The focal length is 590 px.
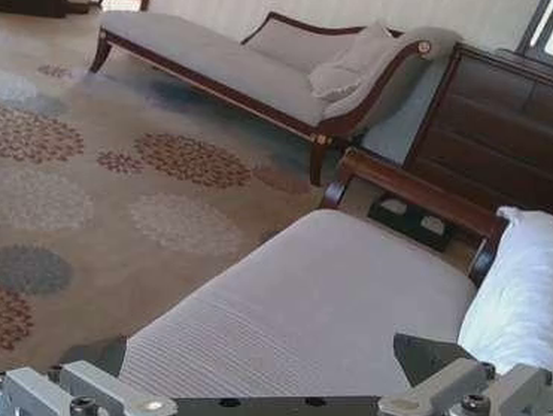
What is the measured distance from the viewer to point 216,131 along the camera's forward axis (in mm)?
3288

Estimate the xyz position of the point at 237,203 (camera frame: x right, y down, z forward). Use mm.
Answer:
(-168, -18, 2527)

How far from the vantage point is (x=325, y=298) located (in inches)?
46.04

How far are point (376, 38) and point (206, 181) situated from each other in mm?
1321

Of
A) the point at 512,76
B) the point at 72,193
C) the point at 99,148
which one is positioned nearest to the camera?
the point at 72,193

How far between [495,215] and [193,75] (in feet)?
6.991

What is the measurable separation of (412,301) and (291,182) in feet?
5.621

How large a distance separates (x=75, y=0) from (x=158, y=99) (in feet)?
6.186

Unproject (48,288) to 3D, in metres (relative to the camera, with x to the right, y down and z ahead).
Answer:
(-0.644, 0.228, 1.613)

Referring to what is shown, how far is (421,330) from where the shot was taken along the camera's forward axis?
1.187 metres

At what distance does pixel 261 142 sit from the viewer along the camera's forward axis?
3.370 meters

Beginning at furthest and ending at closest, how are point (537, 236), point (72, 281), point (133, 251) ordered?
point (133, 251) → point (72, 281) → point (537, 236)

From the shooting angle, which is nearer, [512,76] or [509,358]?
[509,358]

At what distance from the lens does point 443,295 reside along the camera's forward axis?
4.479ft

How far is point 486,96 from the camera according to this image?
113.74 inches

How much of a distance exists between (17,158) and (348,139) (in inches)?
66.33

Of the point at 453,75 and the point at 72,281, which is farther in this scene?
the point at 453,75

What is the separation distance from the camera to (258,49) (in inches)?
145.62

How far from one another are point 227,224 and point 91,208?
1.751 feet

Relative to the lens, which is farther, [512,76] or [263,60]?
[263,60]

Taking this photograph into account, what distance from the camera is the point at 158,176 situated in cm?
251.1

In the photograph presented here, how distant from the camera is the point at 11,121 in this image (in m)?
2.512

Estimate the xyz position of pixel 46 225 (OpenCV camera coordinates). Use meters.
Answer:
(-0.756, 0.059, 1.883)
